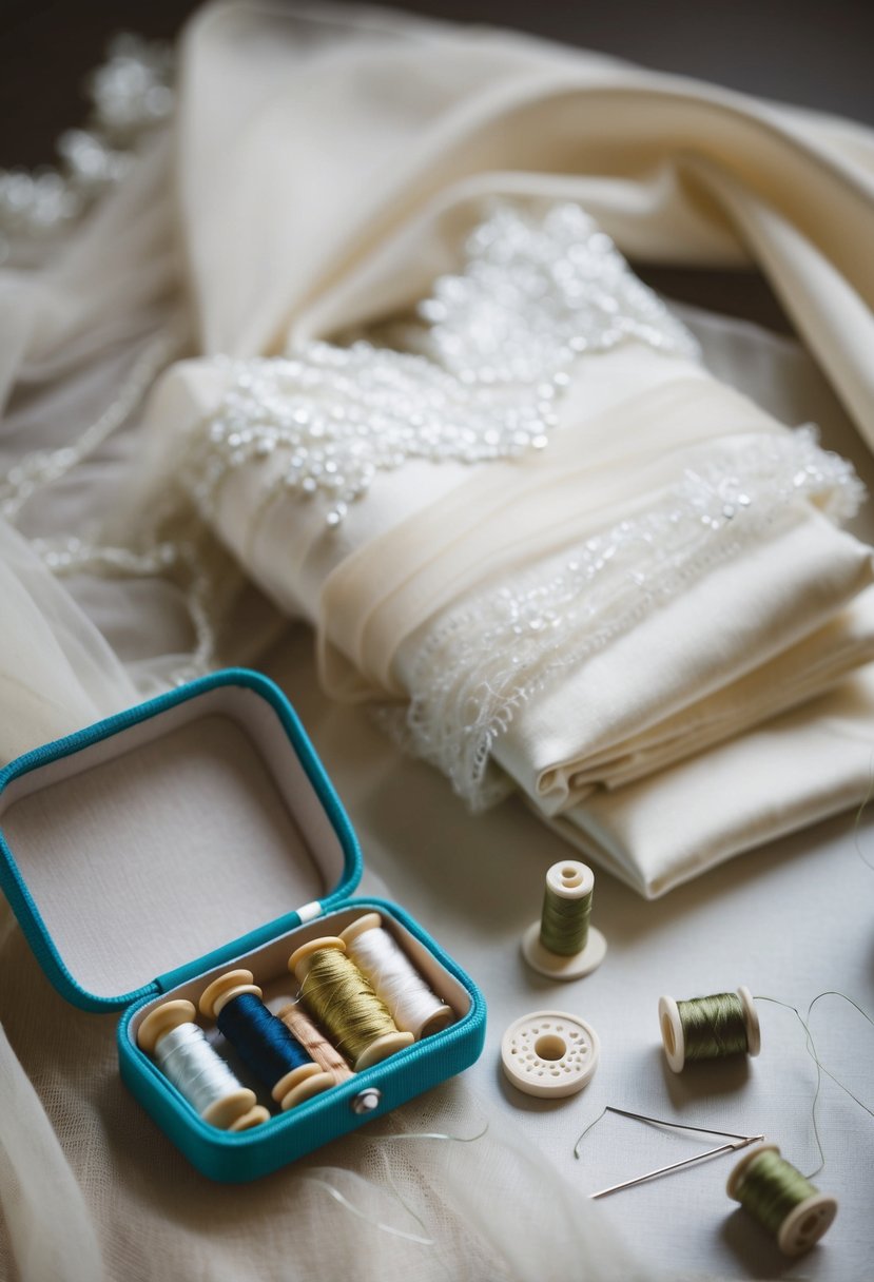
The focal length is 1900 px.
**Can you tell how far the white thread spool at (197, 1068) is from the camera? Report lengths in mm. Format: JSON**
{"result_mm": 510}

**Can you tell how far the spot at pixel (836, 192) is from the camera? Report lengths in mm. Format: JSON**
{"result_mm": 714}

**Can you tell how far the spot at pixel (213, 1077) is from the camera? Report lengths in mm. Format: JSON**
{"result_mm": 508}

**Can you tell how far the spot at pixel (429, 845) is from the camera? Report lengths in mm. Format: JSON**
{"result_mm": 604}

